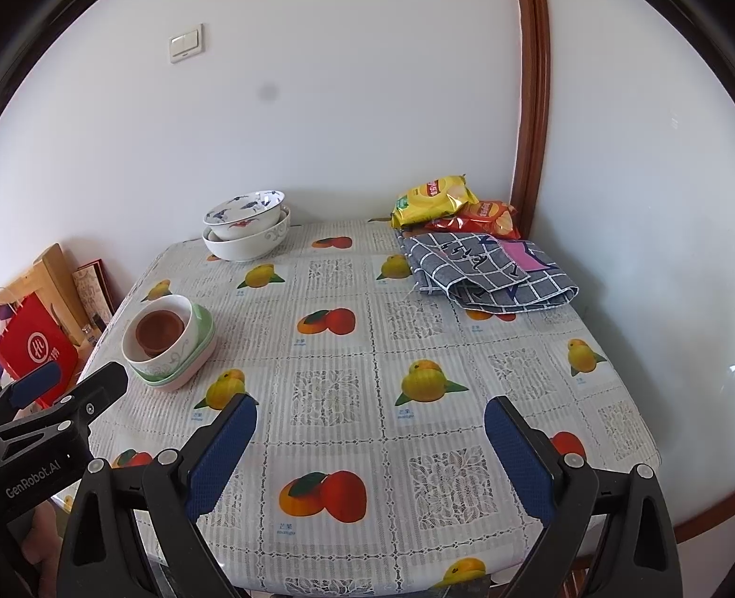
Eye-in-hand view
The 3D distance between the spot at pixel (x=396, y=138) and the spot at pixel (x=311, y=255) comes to 0.341 m.
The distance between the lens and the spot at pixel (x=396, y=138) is 0.602 m.
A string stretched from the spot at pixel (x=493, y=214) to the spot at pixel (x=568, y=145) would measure 0.274 m.
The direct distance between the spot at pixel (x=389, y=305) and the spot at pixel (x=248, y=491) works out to 0.317 m.
